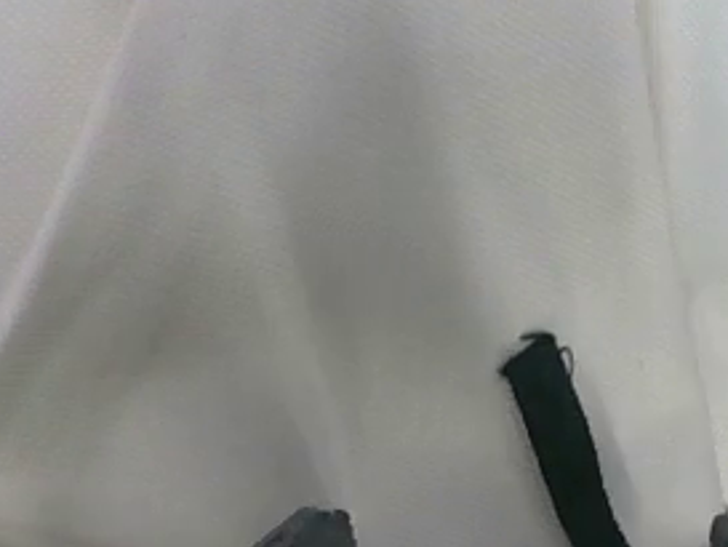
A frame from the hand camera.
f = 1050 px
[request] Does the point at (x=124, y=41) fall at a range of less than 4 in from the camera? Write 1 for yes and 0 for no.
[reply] 0
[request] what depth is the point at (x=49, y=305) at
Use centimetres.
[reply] 15.4 cm
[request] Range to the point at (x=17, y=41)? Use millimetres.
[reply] 153 mm
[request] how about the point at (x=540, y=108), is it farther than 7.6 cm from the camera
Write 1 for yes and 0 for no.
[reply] 1
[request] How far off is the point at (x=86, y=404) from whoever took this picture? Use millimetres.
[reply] 159 mm
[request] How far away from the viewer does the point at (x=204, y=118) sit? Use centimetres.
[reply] 15.2 cm
